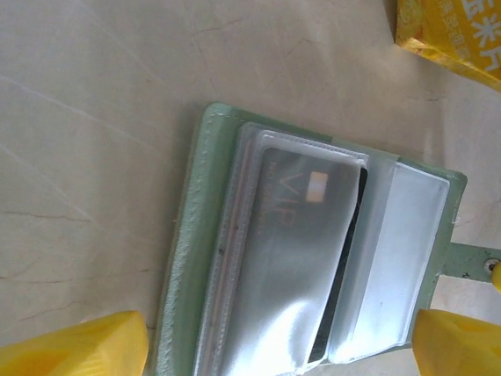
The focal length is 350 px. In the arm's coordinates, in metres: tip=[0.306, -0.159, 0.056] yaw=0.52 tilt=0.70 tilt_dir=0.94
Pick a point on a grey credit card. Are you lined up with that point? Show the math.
Grey credit card: at (305, 199)
Going straight down, the gripper lands at: (228, 293)
Error right in the image ≈ 0.026 m
Error up in the image ≈ 0.030 m
Image right, in the arm's axes = (cos(yaw), sin(yaw)) = (cos(0.52), sin(0.52)) = (0.868, 0.497)
Image up, in the arm's axes = (-sin(yaw), cos(yaw)) = (-0.497, 0.868)
Move = error right × image right + error up × image up = 0.026 × (0.868, 0.497) + 0.030 × (-0.497, 0.868) = (0.008, 0.039) m
New position = tip + move = (0.306, -0.159) + (0.008, 0.039) = (0.314, -0.120) m
Length of the move = √(0.008² + 0.039²) = 0.040 m
Lined up (within 0.02 m)? 0.040 ≥ 0.02, so no
